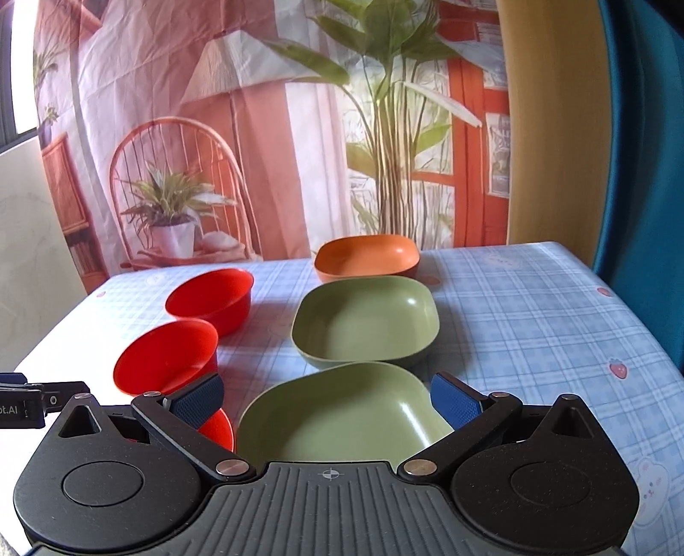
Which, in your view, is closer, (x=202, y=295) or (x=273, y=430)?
(x=273, y=430)

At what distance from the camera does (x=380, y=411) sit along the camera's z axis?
0.822 ft

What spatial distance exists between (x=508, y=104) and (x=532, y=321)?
375 mm

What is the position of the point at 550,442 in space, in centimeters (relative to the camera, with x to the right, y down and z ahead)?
(5.2, 3.4, 5.6)

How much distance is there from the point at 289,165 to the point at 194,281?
29.5 centimetres

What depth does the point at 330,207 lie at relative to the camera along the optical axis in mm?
599

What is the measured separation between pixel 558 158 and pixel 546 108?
100 mm

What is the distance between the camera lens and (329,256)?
49.8 centimetres

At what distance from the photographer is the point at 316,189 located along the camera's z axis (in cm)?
58.4

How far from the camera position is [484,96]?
1.359 ft

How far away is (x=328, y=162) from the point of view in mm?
550

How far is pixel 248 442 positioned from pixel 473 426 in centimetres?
19.6

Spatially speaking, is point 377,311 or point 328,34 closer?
point 377,311

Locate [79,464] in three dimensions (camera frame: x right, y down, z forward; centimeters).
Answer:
(-5.3, 3.5, 4.5)

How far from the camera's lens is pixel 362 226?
60.6cm

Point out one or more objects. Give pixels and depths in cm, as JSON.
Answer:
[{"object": "orange dish", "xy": [368, 257], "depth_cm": 50.9}, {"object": "printed backdrop", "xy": [257, 128], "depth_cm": 53.3}]

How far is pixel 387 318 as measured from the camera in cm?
36.3

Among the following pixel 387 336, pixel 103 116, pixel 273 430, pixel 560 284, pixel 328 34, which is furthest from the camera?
pixel 103 116
